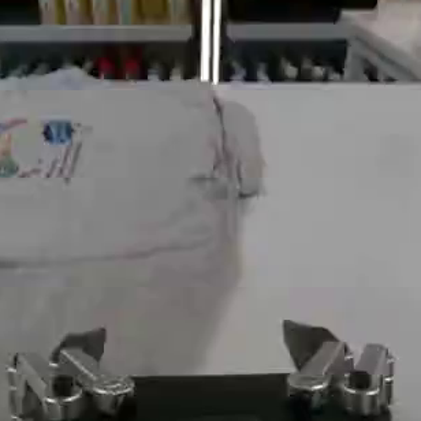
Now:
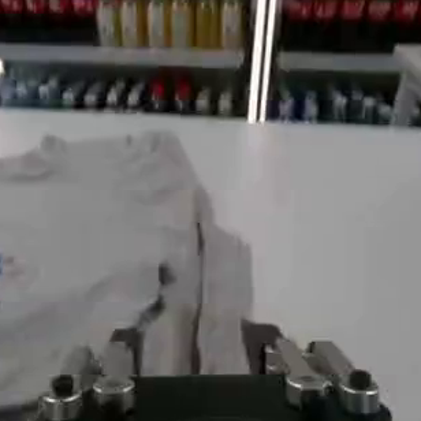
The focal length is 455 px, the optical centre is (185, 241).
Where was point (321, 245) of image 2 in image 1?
[291, 193]
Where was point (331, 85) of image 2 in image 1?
[281, 55]
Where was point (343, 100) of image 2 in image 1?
[294, 69]
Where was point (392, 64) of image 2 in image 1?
[339, 31]
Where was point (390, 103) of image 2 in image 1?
[339, 70]
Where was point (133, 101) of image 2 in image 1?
hidden
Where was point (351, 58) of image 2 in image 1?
[299, 26]
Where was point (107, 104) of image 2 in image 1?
hidden
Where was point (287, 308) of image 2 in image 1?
[264, 253]
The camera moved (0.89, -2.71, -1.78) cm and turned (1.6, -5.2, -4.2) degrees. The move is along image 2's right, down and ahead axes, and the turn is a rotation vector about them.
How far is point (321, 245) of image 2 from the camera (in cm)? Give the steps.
Match in image 1: (291, 193)
Lens distortion: small
With the camera's turn undone = (291, 193) rotated by (-1.6, 5.2, 4.2) degrees = (338, 214)
Shift in y = 214 − 245 = -31 px
Pixels from centre = 214 − 241 = -27 px
Depth = (focal length × move down − pixels from centre × move ahead) / shift = (455 × (-2.71) − (-27) × (-1.78)) / (-31) = (-1233.05 − 48.06) / (-31) = -1281.11 / (-31) = 41.3 cm
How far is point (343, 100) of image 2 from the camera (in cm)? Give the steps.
Match in image 1: (294, 69)
Lens distortion: small
With the camera's turn undone = (294, 69) rotated by (-1.6, 5.2, 4.2) degrees = (350, 89)
Shift in y = 89 − 100 = -11 px
Pixels from centre = 89 − 241 = -152 px
Depth = (focal length × move down − pixels from centre × move ahead) / shift = (455 × (-2.71) − (-152) × (-1.78)) / (-11) = (-1233.05 − 270.56) / (-11) = -1503.61 / (-11) = 136.7 cm
